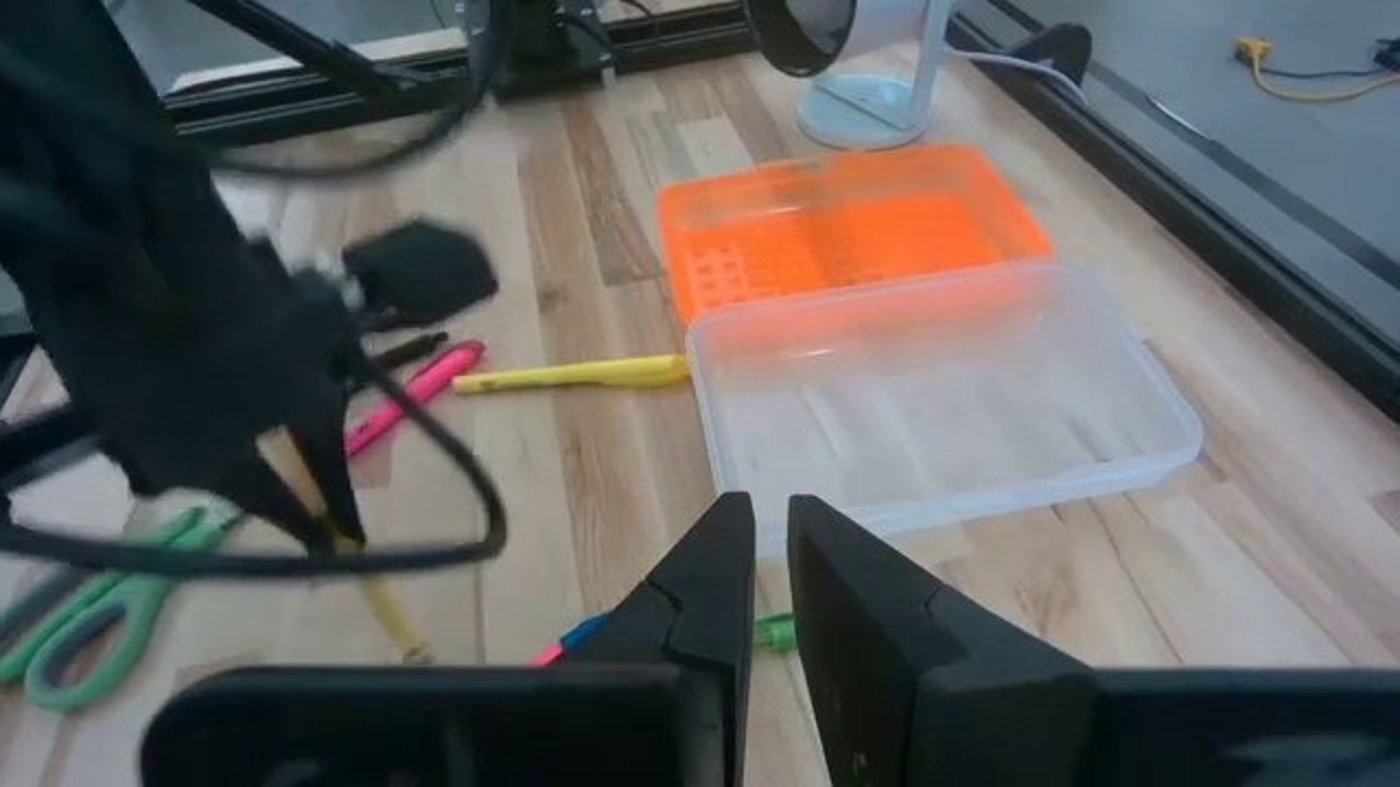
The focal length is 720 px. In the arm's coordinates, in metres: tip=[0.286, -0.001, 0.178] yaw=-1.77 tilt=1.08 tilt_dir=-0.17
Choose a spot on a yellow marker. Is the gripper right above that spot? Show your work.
Yellow marker: pixel (574, 374)
Where the gripper would land: below the image
Gap right in the image ≈ -0.094 m
Gap up in the image ≈ 0.212 m
Image right, in the arm's axes = (cos(yaw), sin(yaw)) = (cos(-1.77), sin(-1.77)) = (-0.198, -0.980)
Image up, in the arm's axes = (-sin(yaw), cos(yaw)) = (0.980, -0.198)
Move = gap right * image right + gap up * image up = -0.094 * (-0.198, -0.980) + 0.212 * (0.980, -0.198) = (0.226, 0.050) m
Target = tip + move = (0.286, -0.001) + (0.226, 0.050) = (0.512, 0.049) m
Distance to move = sqrt(0.226^2 + 0.050^2) = 0.231 m
Lined up (within 0.02 m)? 0.231 >= 0.02, so no
